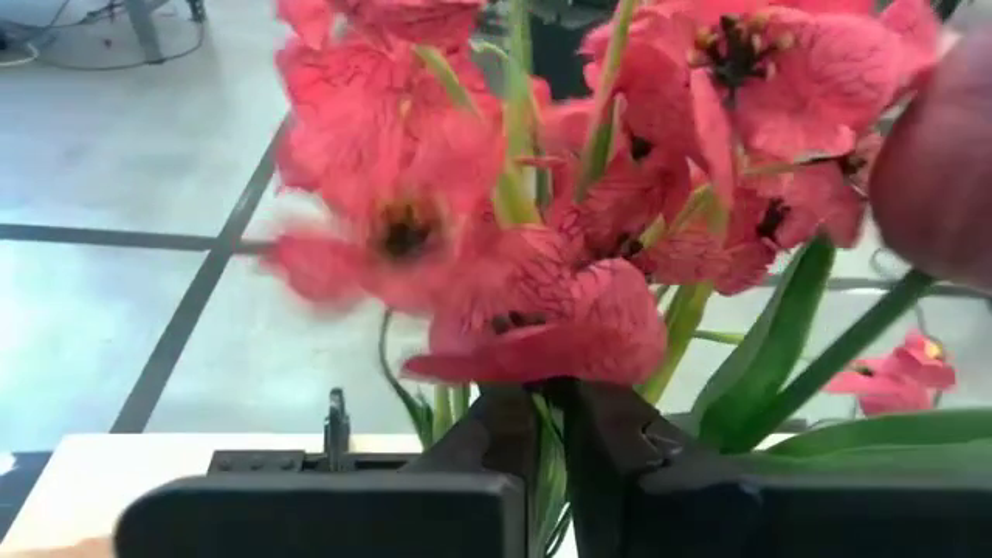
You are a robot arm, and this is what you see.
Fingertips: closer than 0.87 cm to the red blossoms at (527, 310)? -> No
